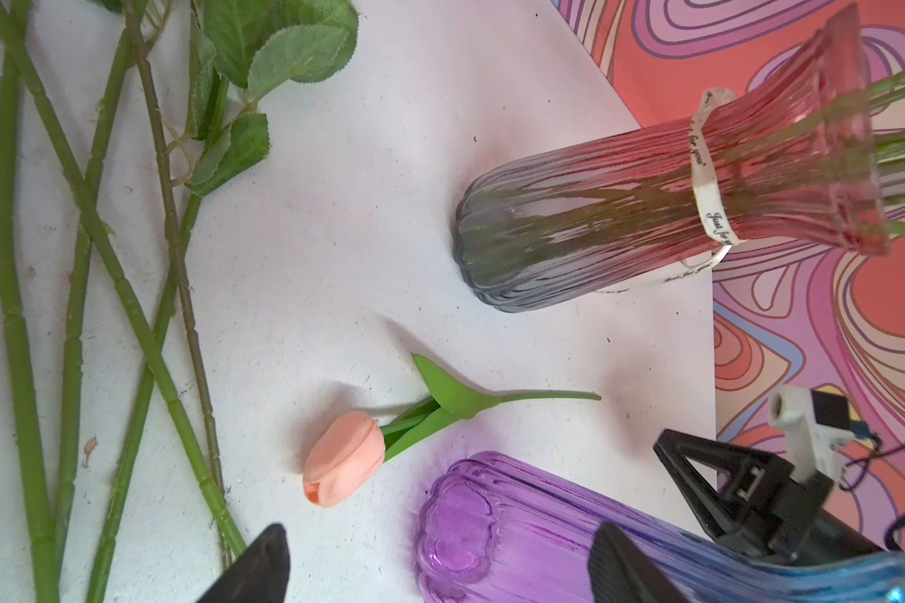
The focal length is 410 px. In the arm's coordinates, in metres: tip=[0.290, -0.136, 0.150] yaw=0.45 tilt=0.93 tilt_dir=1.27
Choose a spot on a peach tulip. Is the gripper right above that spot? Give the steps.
Peach tulip: at (343, 457)
Going straight down, the gripper lands at: (237, 468)
Offset right in the picture ≈ 0.038 m
Offset up in the picture ≈ 0.004 m
Picture right, in the arm's axes = (cos(yaw), sin(yaw)) = (cos(0.45), sin(0.45)) = (0.900, 0.435)
Picture up, in the arm's axes = (-sin(yaw), cos(yaw)) = (-0.435, 0.900)
Move = offset right · picture right + offset up · picture up = 0.038 · (0.900, 0.435) + 0.004 · (-0.435, 0.900) = (0.032, 0.020) m
Target = tip + move = (0.290, -0.136) + (0.032, 0.020) = (0.322, -0.116) m
Length of the move = √(0.032² + 0.020²) = 0.038 m
Lined up (within 0.02 m)? 0.038 ≥ 0.02, so no
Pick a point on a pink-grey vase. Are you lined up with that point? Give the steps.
Pink-grey vase: at (611, 211)
Going straight down, the gripper lands at: (237, 468)
Offset right in the picture ≈ 0.147 m
Offset up in the picture ≈ 0.125 m
Picture right, in the arm's axes = (cos(yaw), sin(yaw)) = (cos(0.45), sin(0.45)) = (0.900, 0.435)
Picture up, in the arm's axes = (-sin(yaw), cos(yaw)) = (-0.435, 0.900)
Move = offset right · picture right + offset up · picture up = 0.147 · (0.900, 0.435) + 0.125 · (-0.435, 0.900) = (0.078, 0.176) m
Target = tip + move = (0.290, -0.136) + (0.078, 0.176) = (0.368, 0.040) m
Length of the move = √(0.078² + 0.176²) = 0.193 m
Lined up (within 0.02 m)? 0.193 ≥ 0.02, so no
